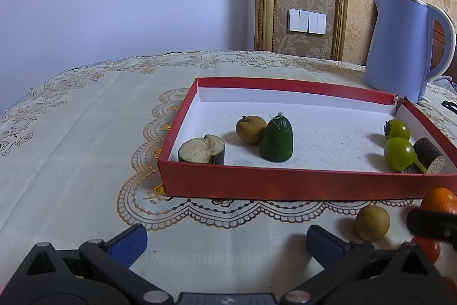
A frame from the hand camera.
Question: Which vertical edge of the picture, right or left, is furthest from the blue kettle?
Answer: left

Question: Suppose the frame were flipped horizontally; would the green fruit seen at (276, 147) then be rightward of the blue kettle?
Answer: yes

Question: At a constant speed, which of the blue kettle or the green fruit seen at (276, 147) would the camera reach sooner if heading straight for it?
Answer: the green fruit

